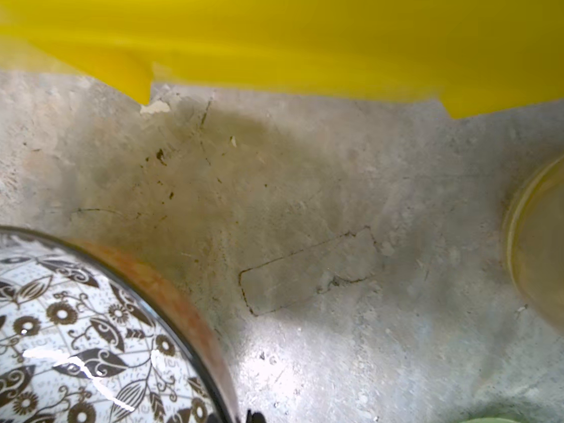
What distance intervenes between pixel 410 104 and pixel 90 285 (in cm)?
13.1

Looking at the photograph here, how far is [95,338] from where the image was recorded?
0.125m

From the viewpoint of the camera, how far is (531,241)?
11.8 cm

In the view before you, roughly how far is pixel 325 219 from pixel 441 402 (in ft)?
0.274

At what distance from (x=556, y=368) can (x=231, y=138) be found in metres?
0.147

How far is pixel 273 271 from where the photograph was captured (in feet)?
0.437

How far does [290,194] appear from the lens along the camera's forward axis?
0.130 metres

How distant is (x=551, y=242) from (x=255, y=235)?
8.9 cm

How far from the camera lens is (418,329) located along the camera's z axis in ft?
0.451

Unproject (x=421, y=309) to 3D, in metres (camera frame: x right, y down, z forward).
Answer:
(0.052, 0.035, 0.137)

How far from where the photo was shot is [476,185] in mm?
132

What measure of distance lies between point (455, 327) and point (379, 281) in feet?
0.109

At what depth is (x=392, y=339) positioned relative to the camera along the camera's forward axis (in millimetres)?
137

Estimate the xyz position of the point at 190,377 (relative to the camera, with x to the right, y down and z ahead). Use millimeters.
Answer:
(-35, 60, 124)

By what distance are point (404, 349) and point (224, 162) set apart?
0.097 meters

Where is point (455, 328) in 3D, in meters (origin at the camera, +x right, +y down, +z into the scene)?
(0.065, 0.042, 0.138)

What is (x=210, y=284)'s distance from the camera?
133 mm

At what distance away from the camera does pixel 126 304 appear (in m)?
0.123
